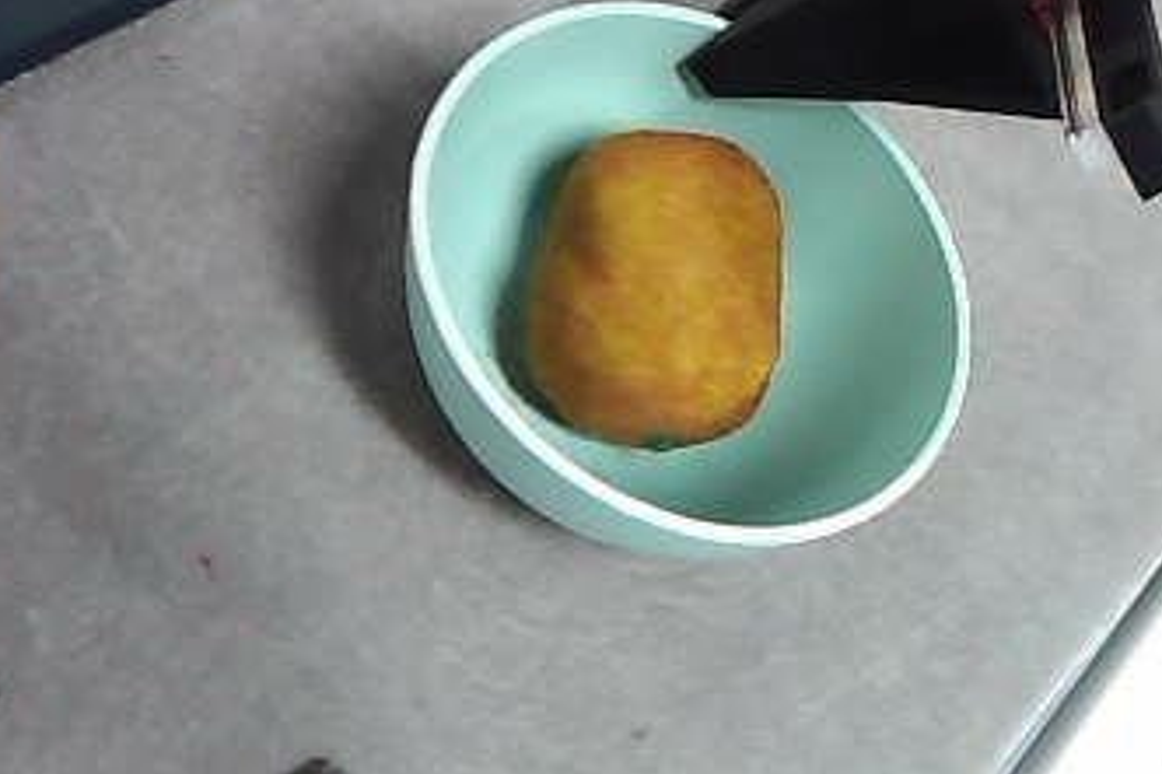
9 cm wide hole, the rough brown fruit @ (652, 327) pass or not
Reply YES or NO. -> YES.
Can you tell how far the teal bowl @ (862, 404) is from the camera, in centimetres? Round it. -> Its depth is about 35 cm.
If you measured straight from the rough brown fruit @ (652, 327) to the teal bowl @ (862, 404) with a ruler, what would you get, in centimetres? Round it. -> Close to 5 cm.
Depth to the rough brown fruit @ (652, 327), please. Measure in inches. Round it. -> 13 in from the camera.
